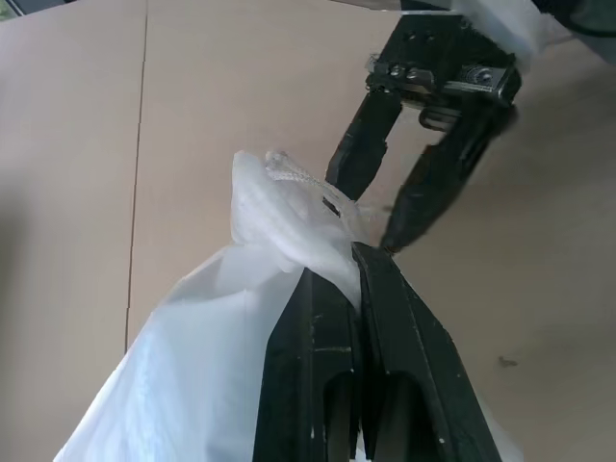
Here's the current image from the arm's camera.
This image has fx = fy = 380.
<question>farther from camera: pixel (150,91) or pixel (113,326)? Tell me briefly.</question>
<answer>Seen from the camera, of pixel (150,91) and pixel (113,326) the further one is pixel (150,91).</answer>
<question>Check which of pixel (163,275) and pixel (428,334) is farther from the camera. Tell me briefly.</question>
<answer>Seen from the camera, of pixel (163,275) and pixel (428,334) the further one is pixel (163,275).</answer>
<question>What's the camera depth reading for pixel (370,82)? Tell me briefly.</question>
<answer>Seen from the camera, pixel (370,82) lies at a depth of 185 mm.</answer>
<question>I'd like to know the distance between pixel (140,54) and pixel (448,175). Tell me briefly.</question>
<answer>Taking depth into account, pixel (140,54) and pixel (448,175) are 373 mm apart.</answer>
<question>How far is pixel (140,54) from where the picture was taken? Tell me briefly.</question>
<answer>The camera is separated from pixel (140,54) by 391 mm.</answer>
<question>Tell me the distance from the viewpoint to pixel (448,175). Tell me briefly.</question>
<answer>The z-distance from the camera to pixel (448,175) is 146 mm.</answer>
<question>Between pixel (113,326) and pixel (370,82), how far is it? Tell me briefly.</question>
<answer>Pixel (113,326) lies at a distance from pixel (370,82) of about 210 mm.</answer>
